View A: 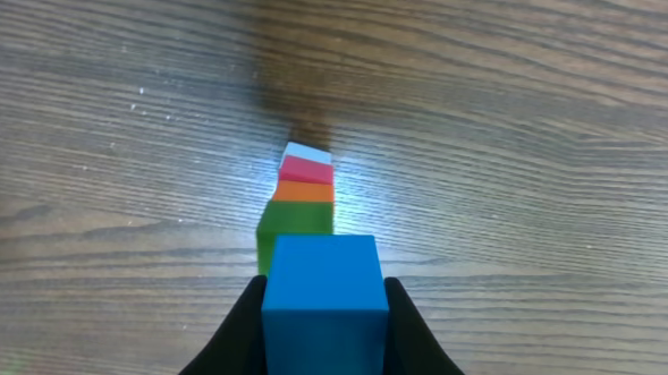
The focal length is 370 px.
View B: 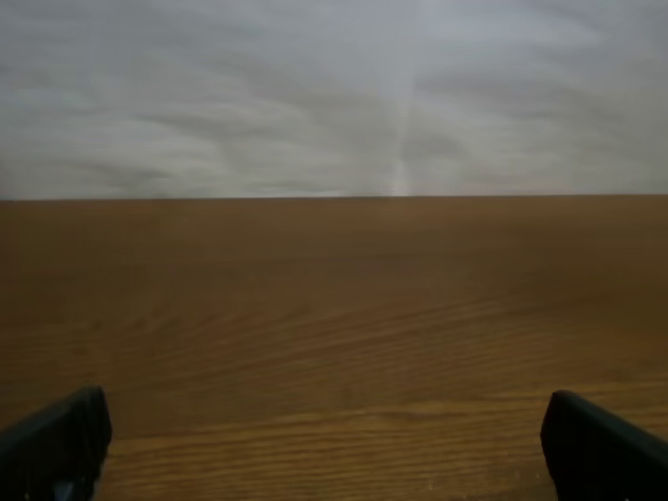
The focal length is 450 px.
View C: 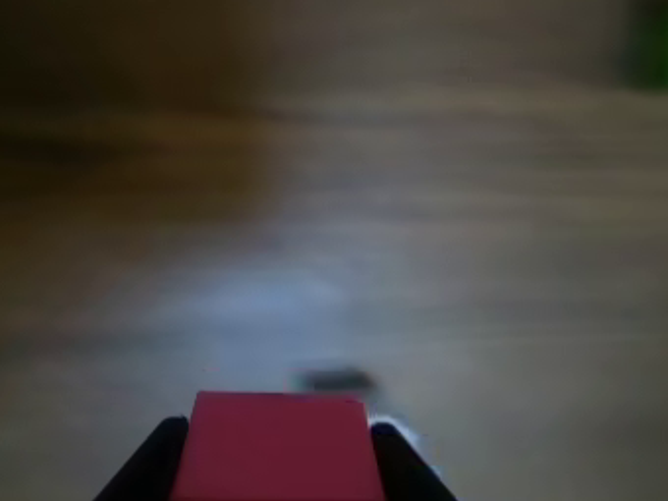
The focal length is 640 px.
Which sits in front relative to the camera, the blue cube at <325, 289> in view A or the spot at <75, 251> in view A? the blue cube at <325, 289> in view A
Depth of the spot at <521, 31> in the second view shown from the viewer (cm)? 61.8 centimeters
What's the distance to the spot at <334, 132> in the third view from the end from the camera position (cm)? 21.6 centimeters
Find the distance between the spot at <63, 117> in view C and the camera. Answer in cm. 18.8 centimeters
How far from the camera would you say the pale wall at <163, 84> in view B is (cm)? 55.3 centimeters
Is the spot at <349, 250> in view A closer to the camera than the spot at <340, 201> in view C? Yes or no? yes
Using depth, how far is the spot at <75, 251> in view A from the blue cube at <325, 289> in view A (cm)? 22.7 centimeters
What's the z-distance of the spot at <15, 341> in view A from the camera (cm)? 25.7 centimeters
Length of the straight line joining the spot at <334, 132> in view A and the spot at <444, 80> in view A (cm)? 6.8 centimeters
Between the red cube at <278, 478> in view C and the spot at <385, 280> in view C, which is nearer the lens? the red cube at <278, 478> in view C
